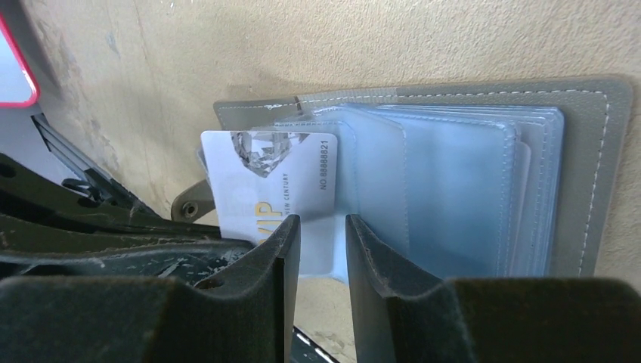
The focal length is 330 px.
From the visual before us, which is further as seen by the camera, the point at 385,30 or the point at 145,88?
the point at 145,88

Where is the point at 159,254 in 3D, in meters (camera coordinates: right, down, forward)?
(-0.074, 0.030, 0.144)

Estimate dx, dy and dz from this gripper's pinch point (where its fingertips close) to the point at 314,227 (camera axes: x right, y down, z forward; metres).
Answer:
(-0.004, 0.003, -0.001)

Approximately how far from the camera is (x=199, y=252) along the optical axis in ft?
0.491

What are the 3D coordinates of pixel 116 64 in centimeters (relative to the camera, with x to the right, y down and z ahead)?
(-15.8, -9.2, 24.4)

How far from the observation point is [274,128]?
13.6 cm

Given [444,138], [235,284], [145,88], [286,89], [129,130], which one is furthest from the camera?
[129,130]

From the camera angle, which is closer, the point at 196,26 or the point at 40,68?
the point at 196,26

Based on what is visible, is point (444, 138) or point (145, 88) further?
point (145, 88)

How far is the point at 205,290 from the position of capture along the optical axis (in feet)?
0.221

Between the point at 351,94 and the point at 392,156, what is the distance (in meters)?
0.030

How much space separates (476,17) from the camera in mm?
86

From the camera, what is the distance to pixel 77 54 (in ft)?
0.934

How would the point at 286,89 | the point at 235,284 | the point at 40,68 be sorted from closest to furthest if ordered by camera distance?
the point at 235,284 < the point at 286,89 < the point at 40,68

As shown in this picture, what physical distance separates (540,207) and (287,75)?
0.105m

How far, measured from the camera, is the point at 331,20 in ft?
0.375

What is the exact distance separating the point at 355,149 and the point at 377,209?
2.4cm

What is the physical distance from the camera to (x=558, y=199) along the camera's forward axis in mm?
93

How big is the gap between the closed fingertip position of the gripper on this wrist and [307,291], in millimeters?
87

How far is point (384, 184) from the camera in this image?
117 mm

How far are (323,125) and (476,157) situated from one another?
58 millimetres

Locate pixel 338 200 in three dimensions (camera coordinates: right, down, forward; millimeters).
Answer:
(5, 5, 139)

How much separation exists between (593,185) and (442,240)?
0.044 metres

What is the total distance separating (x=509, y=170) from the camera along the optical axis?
8.8 cm

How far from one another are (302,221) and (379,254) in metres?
0.059

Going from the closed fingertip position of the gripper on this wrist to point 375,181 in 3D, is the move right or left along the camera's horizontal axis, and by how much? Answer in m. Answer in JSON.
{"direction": "right", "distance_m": 0.019}

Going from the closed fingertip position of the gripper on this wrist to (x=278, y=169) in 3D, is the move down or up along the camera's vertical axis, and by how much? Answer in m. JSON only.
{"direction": "up", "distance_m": 0.022}
